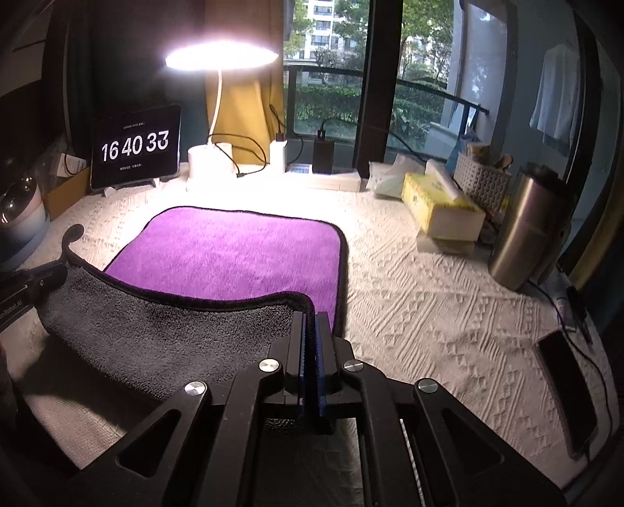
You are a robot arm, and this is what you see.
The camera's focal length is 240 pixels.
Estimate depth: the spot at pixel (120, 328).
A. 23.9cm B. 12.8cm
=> B. 12.8cm
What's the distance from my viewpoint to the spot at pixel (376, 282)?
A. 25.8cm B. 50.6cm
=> A. 25.8cm
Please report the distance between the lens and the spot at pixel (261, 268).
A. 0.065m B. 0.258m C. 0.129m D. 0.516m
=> B. 0.258m
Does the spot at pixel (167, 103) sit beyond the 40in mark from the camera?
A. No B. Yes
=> A. No
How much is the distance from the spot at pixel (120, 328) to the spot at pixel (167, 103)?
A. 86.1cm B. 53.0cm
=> B. 53.0cm
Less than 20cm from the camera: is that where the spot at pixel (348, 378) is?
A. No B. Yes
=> B. Yes
